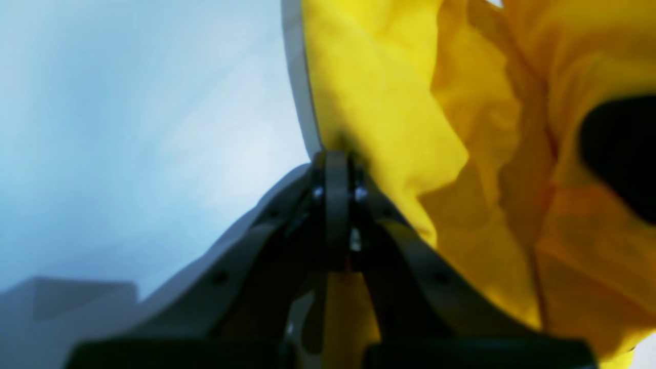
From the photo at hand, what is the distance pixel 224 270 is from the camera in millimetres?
63

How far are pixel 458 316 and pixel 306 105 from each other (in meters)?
0.088

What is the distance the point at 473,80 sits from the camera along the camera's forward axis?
148 millimetres

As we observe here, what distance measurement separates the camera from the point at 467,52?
150 mm

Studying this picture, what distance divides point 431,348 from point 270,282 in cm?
4.6

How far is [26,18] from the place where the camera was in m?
0.076

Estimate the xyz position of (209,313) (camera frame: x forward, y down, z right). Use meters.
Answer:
(0.053, 0.024, -0.024)

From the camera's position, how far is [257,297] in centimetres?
6.6

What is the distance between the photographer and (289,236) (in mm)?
81

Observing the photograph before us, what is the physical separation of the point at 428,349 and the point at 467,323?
0.018 m

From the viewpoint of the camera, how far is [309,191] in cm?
9.5

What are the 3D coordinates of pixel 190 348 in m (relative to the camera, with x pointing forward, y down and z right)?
(0.038, 0.022, -0.020)

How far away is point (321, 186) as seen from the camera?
9.7 centimetres

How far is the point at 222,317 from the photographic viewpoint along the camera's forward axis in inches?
2.07

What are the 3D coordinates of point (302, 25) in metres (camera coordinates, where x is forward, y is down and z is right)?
(0.111, -0.065, -0.013)

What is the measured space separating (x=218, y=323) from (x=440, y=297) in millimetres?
44
